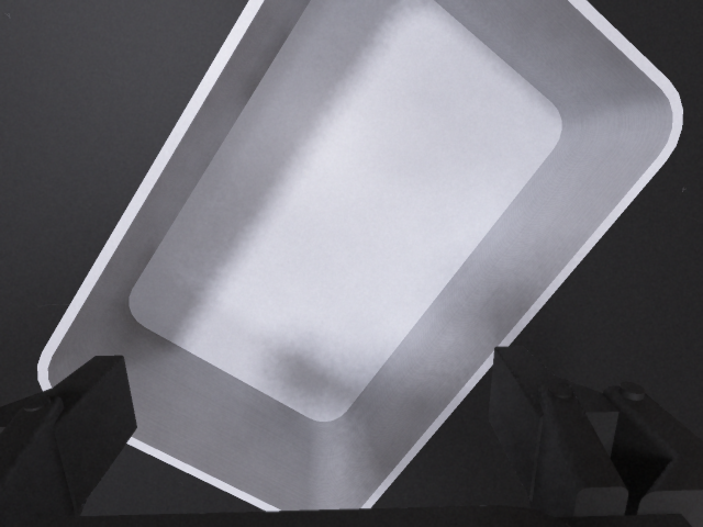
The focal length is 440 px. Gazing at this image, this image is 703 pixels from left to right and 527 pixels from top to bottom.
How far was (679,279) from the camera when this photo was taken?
0.845ft

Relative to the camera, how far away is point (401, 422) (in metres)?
0.204

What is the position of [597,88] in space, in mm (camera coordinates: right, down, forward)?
(99, -71, 179)

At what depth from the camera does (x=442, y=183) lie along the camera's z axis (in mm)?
229

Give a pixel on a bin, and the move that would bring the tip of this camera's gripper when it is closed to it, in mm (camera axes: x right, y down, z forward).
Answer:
(360, 231), offset (16, -51, 113)

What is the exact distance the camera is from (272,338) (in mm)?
246

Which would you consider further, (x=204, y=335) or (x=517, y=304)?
(x=204, y=335)

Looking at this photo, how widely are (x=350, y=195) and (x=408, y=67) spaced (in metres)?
0.067

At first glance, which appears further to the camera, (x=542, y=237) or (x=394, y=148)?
(x=394, y=148)

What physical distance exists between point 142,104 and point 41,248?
0.299 ft

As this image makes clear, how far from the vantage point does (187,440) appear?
0.190m

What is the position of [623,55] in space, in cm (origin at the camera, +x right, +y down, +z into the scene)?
(9.1, -6.9, 14.8)

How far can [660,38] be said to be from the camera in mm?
219

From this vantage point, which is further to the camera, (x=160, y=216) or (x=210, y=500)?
(x=210, y=500)

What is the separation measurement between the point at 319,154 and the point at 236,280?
7.9 cm

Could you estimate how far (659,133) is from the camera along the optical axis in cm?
16.0

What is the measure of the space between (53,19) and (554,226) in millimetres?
239

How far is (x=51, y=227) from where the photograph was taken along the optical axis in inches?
8.81
